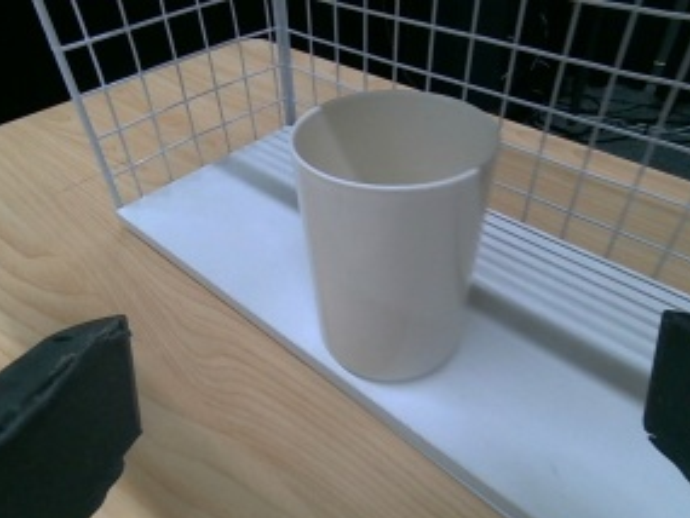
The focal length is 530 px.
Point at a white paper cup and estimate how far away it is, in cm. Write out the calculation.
Location: (393, 148)
Edge pixels: (395, 93), (395, 378)
Size in pixels = 378 − 93 = 285 px
Physical size ≈ 11.6 cm
Depth = focal length × physical size ÷ size in pixels = 530 × 11.6 ÷ 285 = 21.6 cm
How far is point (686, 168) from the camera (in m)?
1.643
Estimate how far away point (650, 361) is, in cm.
23.2
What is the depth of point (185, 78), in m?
0.537
